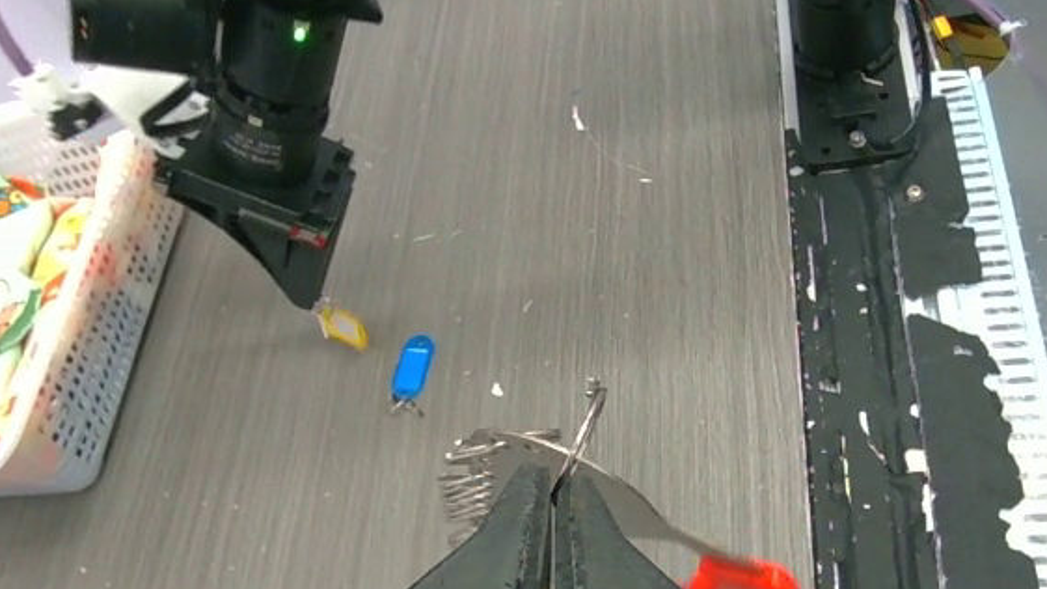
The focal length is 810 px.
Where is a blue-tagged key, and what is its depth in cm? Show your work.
Location: (412, 373)
Edges: (404, 407), (420, 335)
Size in the image = √((420 − 404)² + (407 − 335)²) = 74 px
Actual size ≈ 5.3 cm
Distance from the camera = focal length × actual size / size in the image = 810 × 5.3 / 74 = 58.0 cm
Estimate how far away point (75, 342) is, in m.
0.557
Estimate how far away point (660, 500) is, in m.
0.462
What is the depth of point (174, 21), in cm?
34.6
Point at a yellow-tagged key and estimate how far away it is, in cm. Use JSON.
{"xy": [339, 323], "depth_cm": 57.2}
